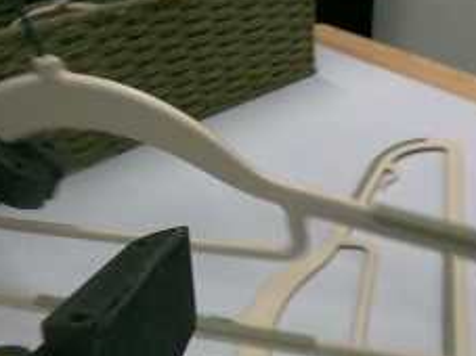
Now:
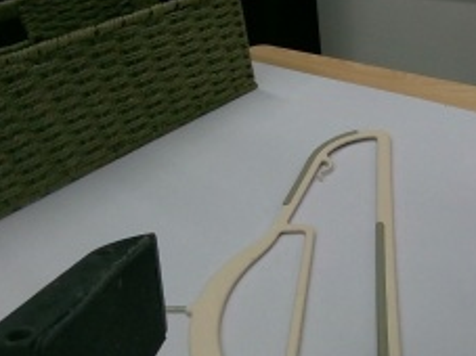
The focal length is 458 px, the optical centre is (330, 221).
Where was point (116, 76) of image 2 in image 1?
[175, 47]
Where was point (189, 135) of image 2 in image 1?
[242, 117]
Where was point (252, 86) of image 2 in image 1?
[311, 72]
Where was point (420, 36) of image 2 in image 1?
[474, 29]
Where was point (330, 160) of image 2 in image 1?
[394, 168]
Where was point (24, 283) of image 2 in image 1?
[62, 264]
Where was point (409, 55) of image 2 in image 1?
[460, 47]
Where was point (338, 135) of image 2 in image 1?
[405, 140]
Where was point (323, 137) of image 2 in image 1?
[388, 140]
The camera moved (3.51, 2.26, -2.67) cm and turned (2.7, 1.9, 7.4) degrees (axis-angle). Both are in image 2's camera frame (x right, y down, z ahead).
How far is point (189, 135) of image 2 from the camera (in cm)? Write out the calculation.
Match in image 1: (242, 117)
Lens distortion: small
Corrected for the turn = (242, 117) rotated by (-2.7, -1.9, -7.4) degrees = (216, 152)
Disparity in x = 216 - 189 = 27 px
Pixels from centre = 216 - 330 = -114 px
Depth = (focal length · move right - pixels from centre · move ahead) / disparity = (458 · 3.51 - (-114) · (-2.67)) / 27 = (1607.58 - 304.38) / 27 = 1303.2 / 27 = 48.3 cm
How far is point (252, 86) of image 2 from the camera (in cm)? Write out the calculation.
Match in image 1: (311, 72)
Lens distortion: small
Corrected for the turn = (311, 72) rotated by (-2.7, -1.9, -7.4) degrees = (279, 100)
Disparity in x = 279 - 252 = 27 px
Pixels from centre = 279 - 330 = -51 px
Depth = (focal length · move right - pixels from centre · move ahead) / disparity = (458 · 3.51 - (-51) · (-2.67)) / 27 = (1607.58 - 136.17) / 27 = 1471.41 / 27 = 54.5 cm
